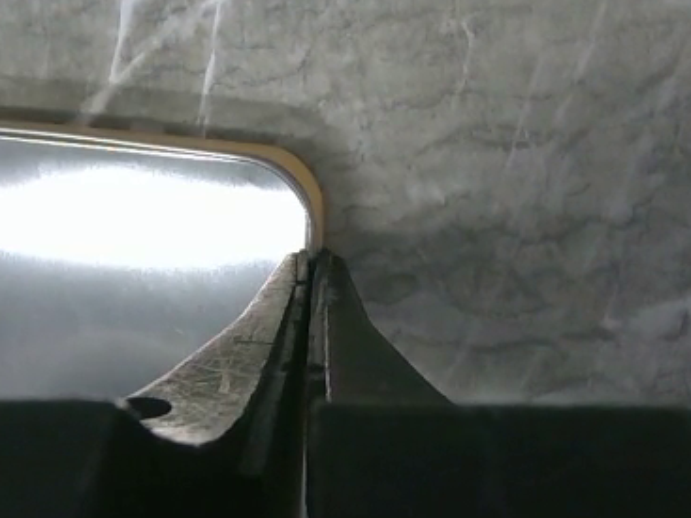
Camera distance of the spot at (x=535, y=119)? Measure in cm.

12.9 centimetres

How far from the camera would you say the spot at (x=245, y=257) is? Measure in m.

0.157 metres

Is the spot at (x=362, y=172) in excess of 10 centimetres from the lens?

yes

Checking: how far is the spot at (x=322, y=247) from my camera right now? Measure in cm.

14.5 centimetres

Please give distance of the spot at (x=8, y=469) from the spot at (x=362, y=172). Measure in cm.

11.3 centimetres

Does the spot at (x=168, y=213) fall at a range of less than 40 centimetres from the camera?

yes

